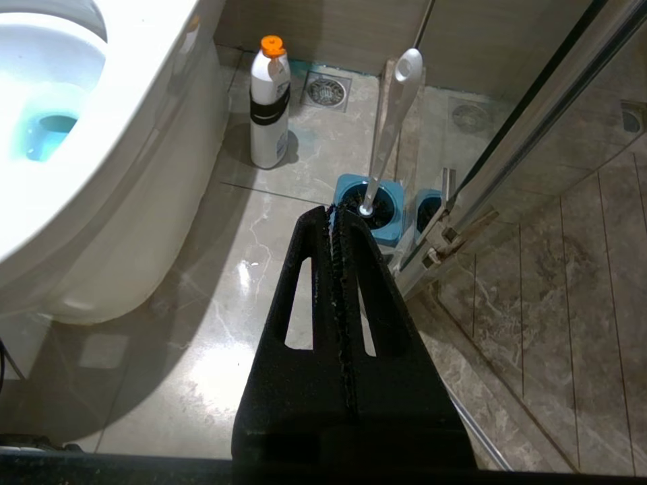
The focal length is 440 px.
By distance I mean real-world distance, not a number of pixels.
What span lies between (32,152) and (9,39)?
0.458 feet

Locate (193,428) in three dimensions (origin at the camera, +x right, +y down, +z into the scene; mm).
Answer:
(-189, 268, 612)

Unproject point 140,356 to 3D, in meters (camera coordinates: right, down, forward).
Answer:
(-0.282, 0.174, 0.644)

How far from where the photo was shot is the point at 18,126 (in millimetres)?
547

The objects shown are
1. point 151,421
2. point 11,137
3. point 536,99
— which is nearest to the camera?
point 536,99

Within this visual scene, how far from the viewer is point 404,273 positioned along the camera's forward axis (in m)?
0.585

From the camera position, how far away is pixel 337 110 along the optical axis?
91.9 cm

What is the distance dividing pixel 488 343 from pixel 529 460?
163 mm

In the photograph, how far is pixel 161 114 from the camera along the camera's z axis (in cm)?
42.9

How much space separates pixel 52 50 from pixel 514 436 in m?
0.792

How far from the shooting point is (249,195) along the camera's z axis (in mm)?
782

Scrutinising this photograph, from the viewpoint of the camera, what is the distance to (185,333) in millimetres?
667

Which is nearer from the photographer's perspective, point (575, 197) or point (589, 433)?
point (589, 433)

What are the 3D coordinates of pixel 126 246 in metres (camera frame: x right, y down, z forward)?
(-0.268, 0.006, 0.566)

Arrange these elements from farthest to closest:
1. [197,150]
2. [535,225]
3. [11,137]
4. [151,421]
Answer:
[535,225] > [197,150] > [151,421] > [11,137]

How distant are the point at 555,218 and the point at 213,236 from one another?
2.024 ft

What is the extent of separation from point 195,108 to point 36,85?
0.694ft

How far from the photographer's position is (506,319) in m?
0.719

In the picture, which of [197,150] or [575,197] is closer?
[197,150]

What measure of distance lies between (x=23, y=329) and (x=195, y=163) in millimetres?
376

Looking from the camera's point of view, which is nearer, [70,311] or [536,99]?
[536,99]

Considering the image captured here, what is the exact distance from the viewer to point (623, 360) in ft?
2.368

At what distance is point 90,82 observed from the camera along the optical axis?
53.2 centimetres
